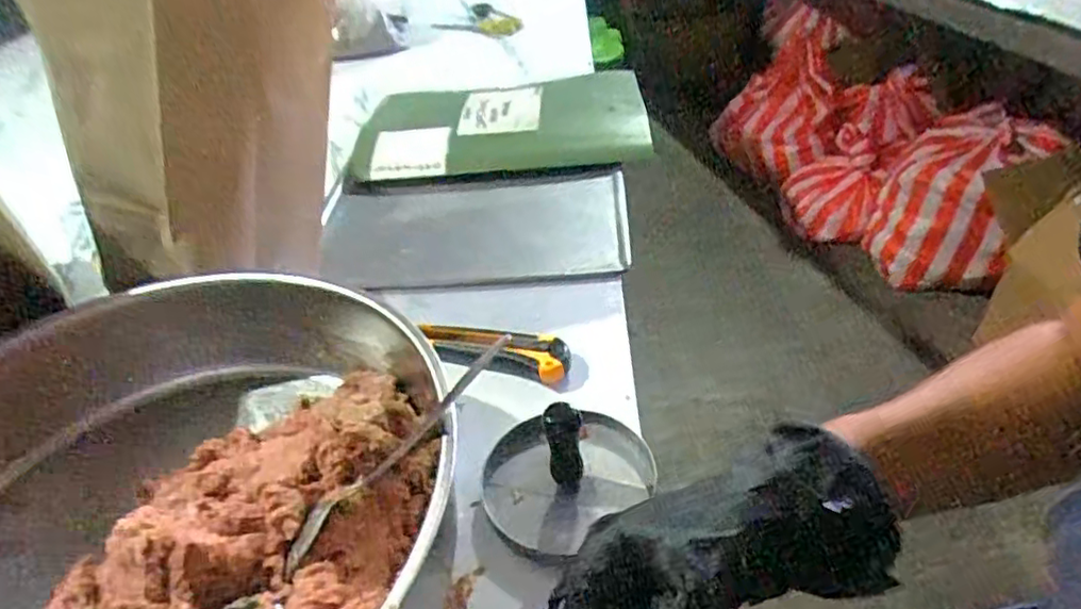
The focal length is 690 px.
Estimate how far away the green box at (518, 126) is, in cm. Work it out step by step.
Edge pixels: (353, 146), (646, 112)
Actual size ≈ 38.0 cm
Apparent size = √((646 - 353)² + (146 - 112)²) = 295 px
Depth = focal length × actual size / apparent size = 690 × 38.0 / 295 = 88.9 cm
